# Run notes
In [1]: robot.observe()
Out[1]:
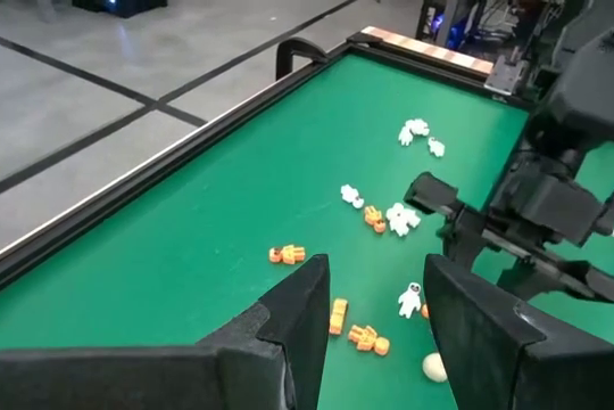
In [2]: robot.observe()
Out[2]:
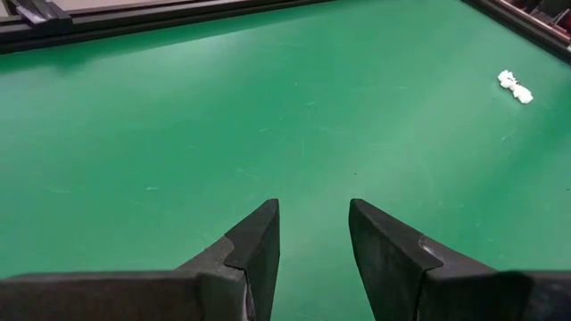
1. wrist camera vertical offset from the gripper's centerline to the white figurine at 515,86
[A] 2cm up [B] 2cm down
[A] 2cm up
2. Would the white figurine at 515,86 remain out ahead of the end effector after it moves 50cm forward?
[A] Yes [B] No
[B] No
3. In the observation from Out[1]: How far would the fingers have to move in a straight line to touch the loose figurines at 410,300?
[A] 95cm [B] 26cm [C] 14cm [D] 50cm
[B] 26cm
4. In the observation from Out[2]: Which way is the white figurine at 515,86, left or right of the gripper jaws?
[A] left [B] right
[B] right
